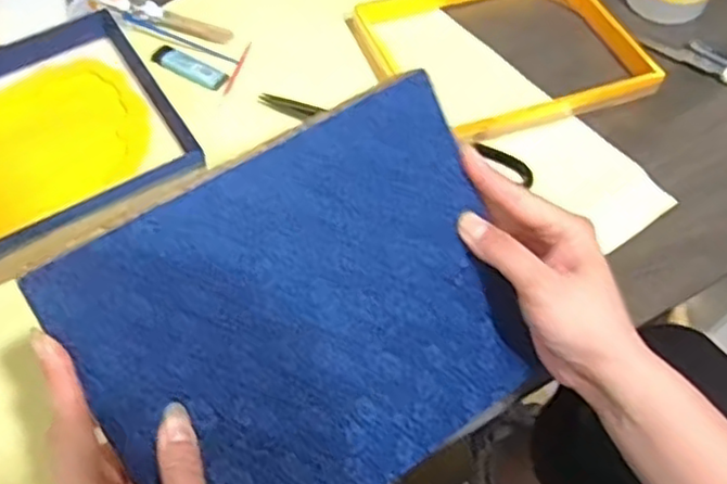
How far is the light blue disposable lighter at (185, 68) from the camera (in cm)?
69.3
